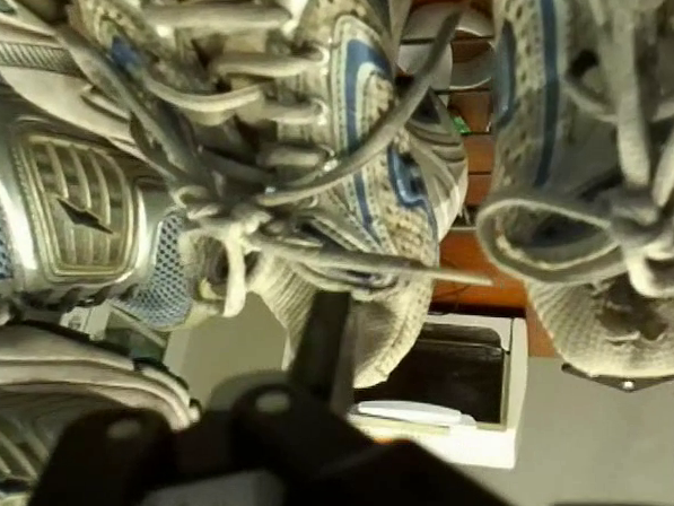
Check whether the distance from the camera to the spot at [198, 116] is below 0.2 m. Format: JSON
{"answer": false}

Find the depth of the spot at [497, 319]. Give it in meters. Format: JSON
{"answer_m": 1.263}

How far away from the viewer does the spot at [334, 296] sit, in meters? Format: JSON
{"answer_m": 0.150}

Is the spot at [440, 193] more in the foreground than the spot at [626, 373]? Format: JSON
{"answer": false}

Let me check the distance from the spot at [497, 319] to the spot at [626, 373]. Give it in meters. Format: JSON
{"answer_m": 1.017}

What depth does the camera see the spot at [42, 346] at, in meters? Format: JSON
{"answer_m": 0.309}

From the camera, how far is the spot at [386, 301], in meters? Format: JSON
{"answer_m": 0.319}

